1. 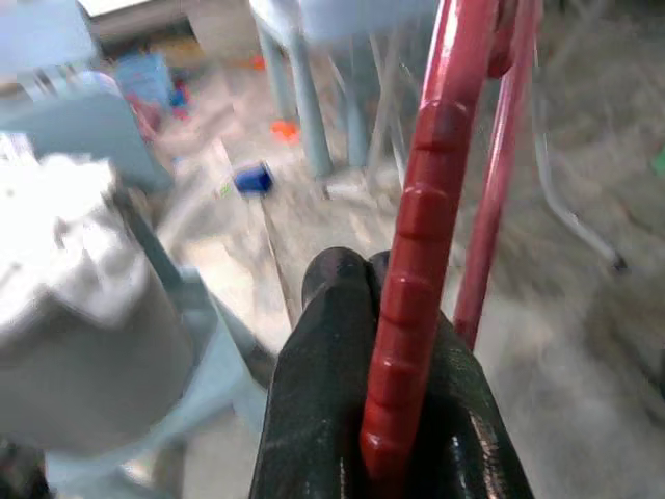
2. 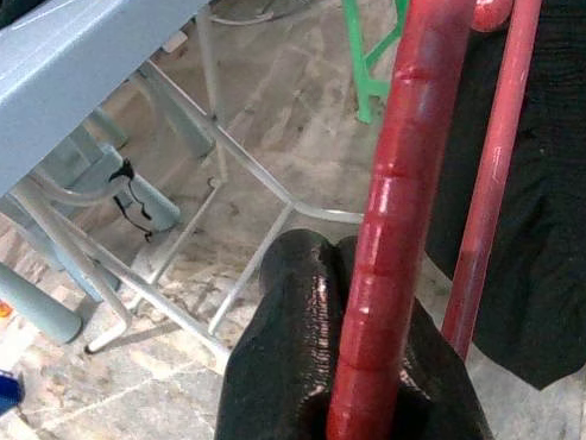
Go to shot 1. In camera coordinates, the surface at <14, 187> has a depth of 45 cm.
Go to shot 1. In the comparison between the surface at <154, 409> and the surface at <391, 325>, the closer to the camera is the surface at <391, 325>.
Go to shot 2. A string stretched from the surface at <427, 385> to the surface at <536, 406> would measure 86 cm.
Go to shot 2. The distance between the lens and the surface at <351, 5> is 117 cm.
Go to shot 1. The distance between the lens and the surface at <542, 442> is 79 cm.
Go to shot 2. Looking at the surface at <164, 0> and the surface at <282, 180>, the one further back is the surface at <282, 180>.
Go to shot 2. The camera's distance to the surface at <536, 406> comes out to 77 cm.
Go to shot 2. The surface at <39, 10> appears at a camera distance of 41 cm.
